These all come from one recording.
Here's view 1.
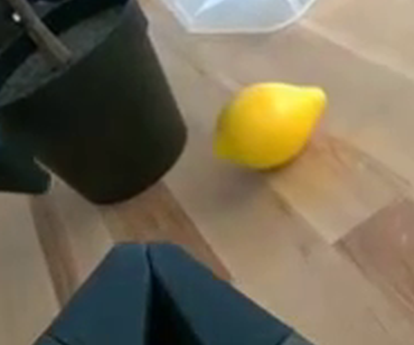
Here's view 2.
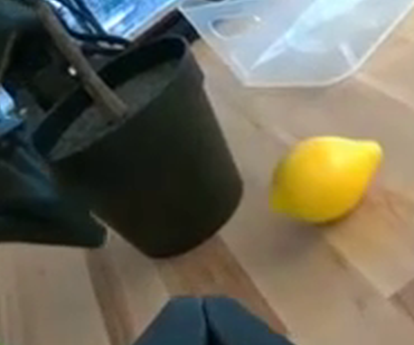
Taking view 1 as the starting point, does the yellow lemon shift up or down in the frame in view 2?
Down
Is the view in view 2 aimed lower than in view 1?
No
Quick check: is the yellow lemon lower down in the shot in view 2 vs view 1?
Yes
